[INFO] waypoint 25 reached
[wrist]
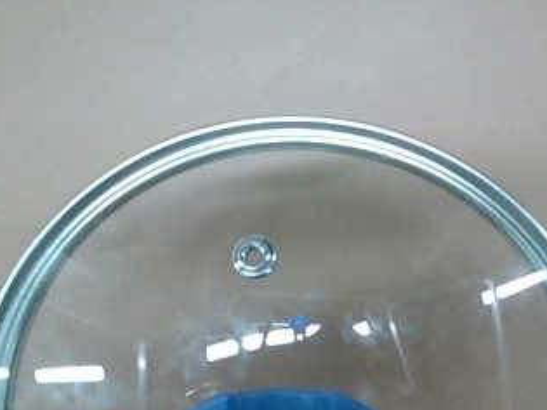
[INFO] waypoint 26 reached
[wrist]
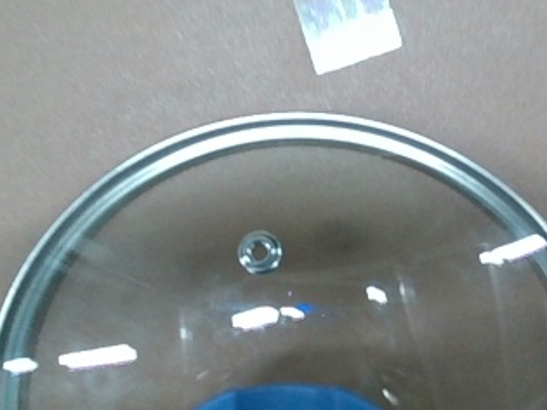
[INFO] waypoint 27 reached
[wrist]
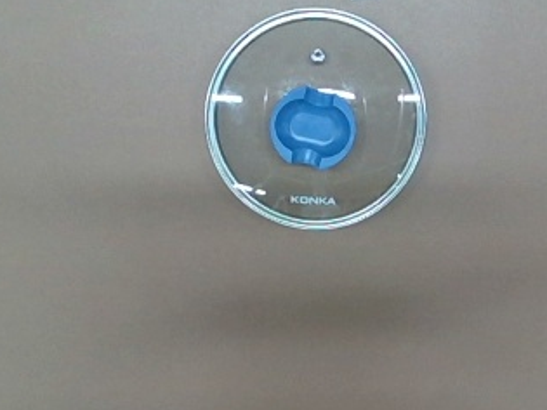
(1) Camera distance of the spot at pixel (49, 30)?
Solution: Relative to the camera, the spot at pixel (49, 30) sits at a depth of 53.4 cm.
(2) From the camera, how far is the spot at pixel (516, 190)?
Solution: The distance between the lens and the spot at pixel (516, 190) is 53.0 cm.
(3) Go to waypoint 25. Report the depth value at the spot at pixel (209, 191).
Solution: The estimated depth of the spot at pixel (209, 191) from the camera is 30.4 cm.
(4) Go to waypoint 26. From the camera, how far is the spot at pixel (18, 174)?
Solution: Seen from the camera, the spot at pixel (18, 174) lies at a depth of 18.5 cm.
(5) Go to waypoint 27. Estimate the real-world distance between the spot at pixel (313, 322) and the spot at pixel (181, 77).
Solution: The distance from the spot at pixel (313, 322) to the spot at pixel (181, 77) is 22.7 cm.
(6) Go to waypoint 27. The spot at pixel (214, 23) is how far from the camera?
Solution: The z-distance from the camera to the spot at pixel (214, 23) is 52.2 cm.
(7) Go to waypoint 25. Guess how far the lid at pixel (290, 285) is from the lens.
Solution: The distance between the lens and the lid at pixel (290, 285) is 31.1 cm.
